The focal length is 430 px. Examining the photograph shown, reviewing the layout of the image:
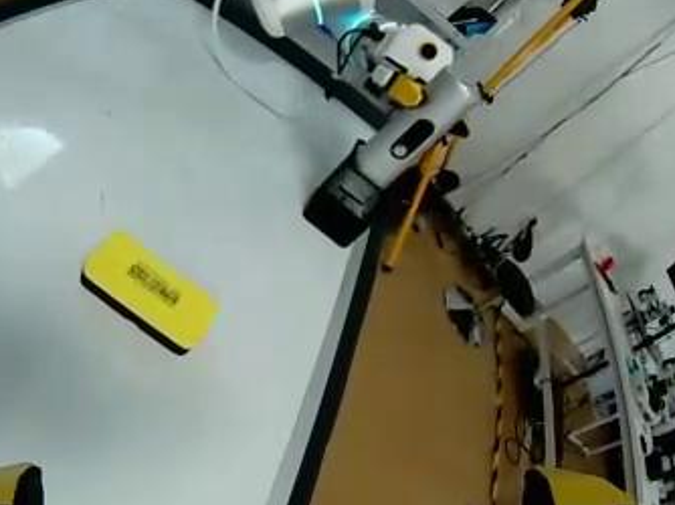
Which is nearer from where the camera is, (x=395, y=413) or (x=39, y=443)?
(x=39, y=443)

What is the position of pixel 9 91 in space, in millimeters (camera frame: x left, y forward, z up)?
(343, 334, 186)

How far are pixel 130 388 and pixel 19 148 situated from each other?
0.840ft

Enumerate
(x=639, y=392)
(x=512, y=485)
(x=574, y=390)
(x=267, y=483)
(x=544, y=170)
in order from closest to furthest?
(x=267, y=483), (x=639, y=392), (x=512, y=485), (x=544, y=170), (x=574, y=390)

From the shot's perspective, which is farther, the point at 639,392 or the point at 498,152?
the point at 498,152

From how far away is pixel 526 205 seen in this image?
2.801m

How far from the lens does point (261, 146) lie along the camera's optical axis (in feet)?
1.807

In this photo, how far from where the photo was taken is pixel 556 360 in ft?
9.525

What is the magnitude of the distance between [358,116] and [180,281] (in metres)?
0.603

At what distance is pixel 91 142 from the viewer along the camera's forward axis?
0.375 meters

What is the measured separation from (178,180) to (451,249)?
2434mm

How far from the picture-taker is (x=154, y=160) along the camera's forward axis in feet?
1.364

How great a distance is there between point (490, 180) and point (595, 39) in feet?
4.071

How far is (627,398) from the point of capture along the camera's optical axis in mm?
1365

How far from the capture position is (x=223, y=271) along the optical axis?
39.4cm

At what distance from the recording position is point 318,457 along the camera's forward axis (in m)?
0.348

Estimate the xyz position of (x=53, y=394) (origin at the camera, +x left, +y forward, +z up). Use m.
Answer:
(0.194, 0.233, -0.096)

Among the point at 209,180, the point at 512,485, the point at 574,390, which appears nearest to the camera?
the point at 209,180

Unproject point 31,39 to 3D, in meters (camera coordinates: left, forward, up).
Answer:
(0.378, 0.393, 0.290)

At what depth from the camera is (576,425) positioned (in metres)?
2.611

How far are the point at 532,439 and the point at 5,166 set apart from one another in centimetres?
262.7

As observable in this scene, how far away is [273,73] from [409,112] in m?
0.386

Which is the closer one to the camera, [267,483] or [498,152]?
[267,483]
